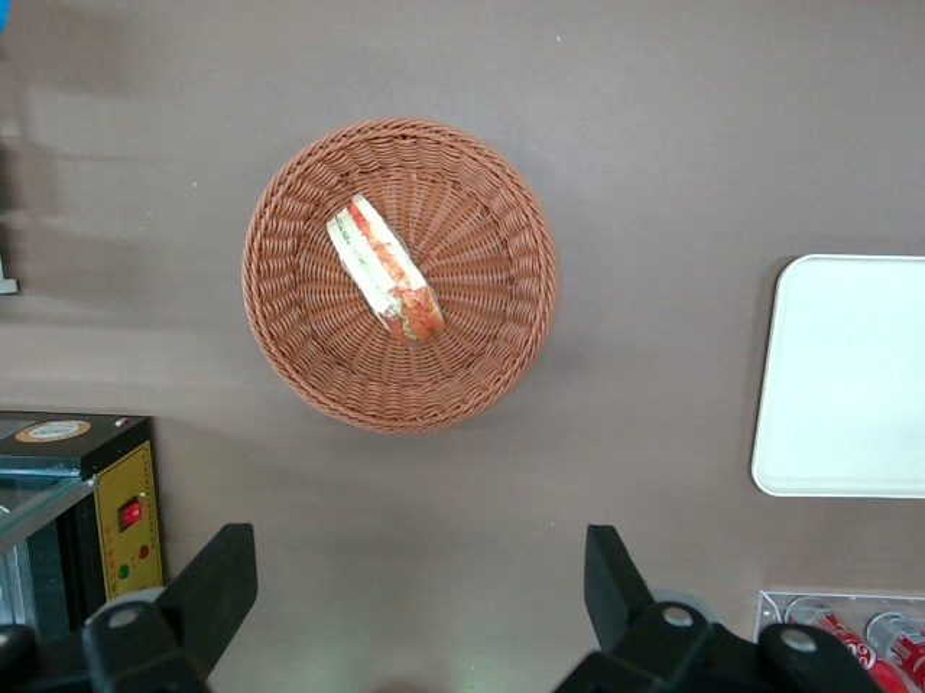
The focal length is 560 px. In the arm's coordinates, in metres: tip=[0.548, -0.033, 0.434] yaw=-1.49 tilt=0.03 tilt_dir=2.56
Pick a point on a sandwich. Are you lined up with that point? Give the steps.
Sandwich: at (383, 270)
Where the gripper would land: (458, 329)
Gap right in the picture ≈ -0.059 m
Gap up in the picture ≈ 0.064 m
Picture right, in the arm's axes = (cos(yaw), sin(yaw)) = (cos(-1.49), sin(-1.49)) = (0.081, -0.997)
Picture up, in the arm's axes = (-sin(yaw), cos(yaw)) = (0.997, 0.081)
Move = gap right × picture right + gap up × picture up = -0.059 × (0.081, -0.997) + 0.064 × (0.997, 0.081) = (0.059, 0.064) m
Target = tip + move = (0.548, -0.033) + (0.059, 0.064) = (0.607, 0.031) m
Length of the move = √(0.059² + 0.064²) = 0.087 m
Lined up (within 0.02 m)? 0.087 ≥ 0.02, so no
